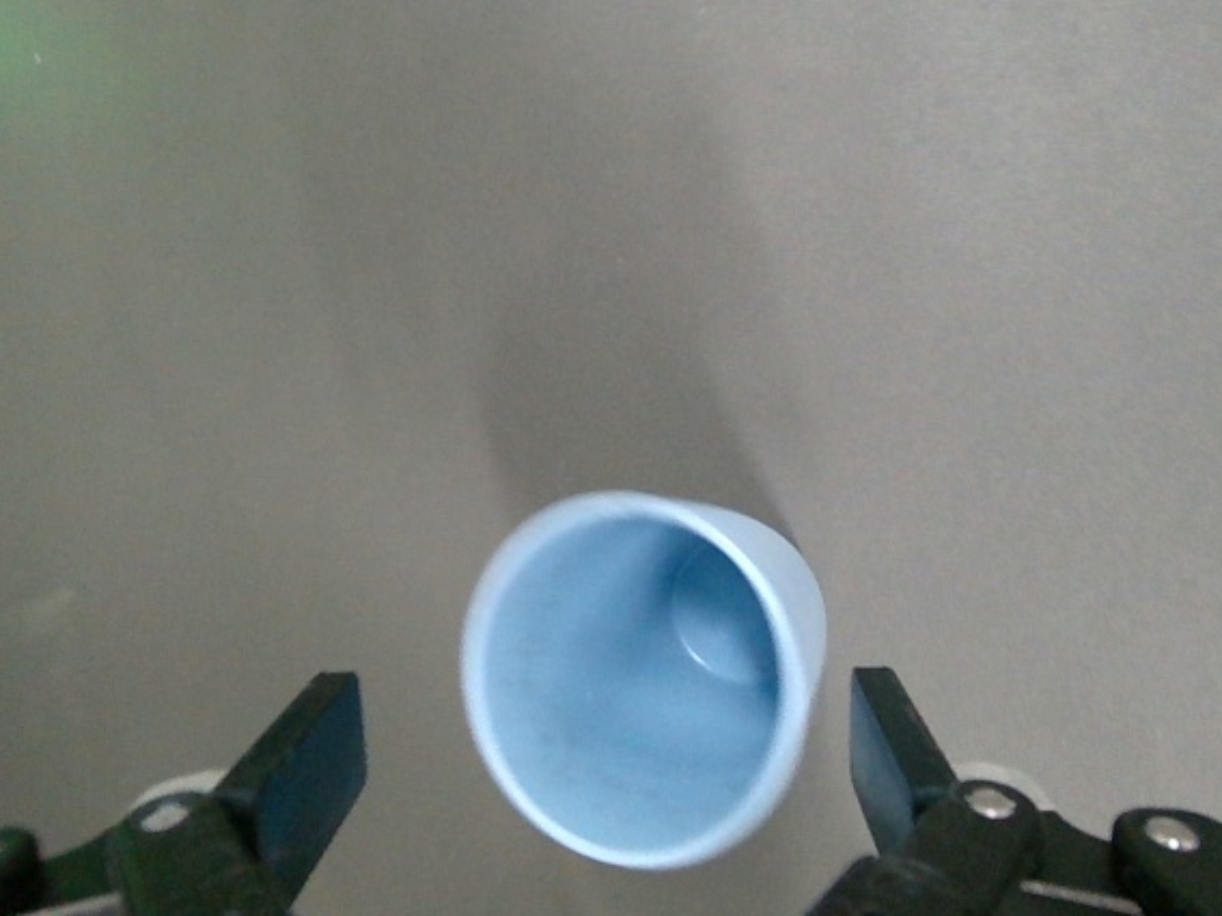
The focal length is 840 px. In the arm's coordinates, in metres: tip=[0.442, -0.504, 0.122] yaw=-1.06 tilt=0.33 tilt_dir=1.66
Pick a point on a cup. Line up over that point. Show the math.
Cup: at (647, 630)
Where the gripper would land: (729, 616)
Gap right in the image: about -0.023 m
Gap up in the image: about -0.003 m
Image right, in the arm's axes = (cos(yaw), sin(yaw)) = (cos(-1.06), sin(-1.06)) = (0.489, -0.872)
Image up, in the arm's axes = (-sin(yaw), cos(yaw)) = (0.872, 0.489)
Move = gap right * image right + gap up * image up = -0.023 * (0.489, -0.872) + (-0.003) * (0.872, 0.489) = (-0.014, 0.019) m
Goal = tip + move = (0.442, -0.504) + (-0.014, 0.019) = (0.428, -0.485) m
Distance to move = sqrt((-0.014)^2 + 0.019^2) = 0.024 m
Already lined up (within 0.02 m)? 0.024 >= 0.02, so no
